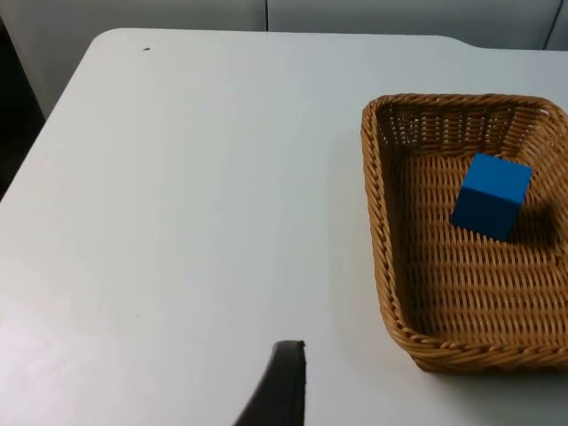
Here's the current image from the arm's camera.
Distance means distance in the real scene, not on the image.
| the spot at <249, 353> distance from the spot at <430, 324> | 5.9 in. |
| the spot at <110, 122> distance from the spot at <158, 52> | 6.1 in. |
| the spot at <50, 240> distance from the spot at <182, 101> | 9.5 in. |
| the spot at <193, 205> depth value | 21.6 in. |
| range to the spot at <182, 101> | 26.2 in. |
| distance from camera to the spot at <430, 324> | 17.5 in. |
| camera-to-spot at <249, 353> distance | 17.3 in. |
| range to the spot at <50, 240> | 20.5 in. |
